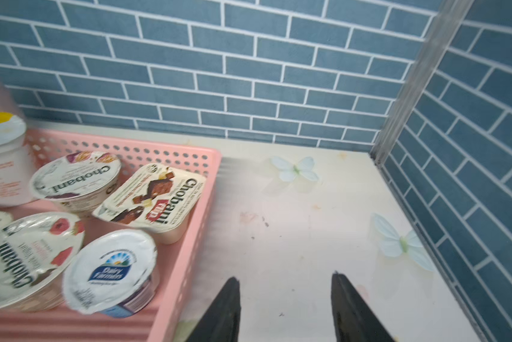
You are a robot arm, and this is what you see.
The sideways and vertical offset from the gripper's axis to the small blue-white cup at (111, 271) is 17.3 cm to the left and 9.1 cm down.
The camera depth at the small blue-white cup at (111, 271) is 20.4 cm.
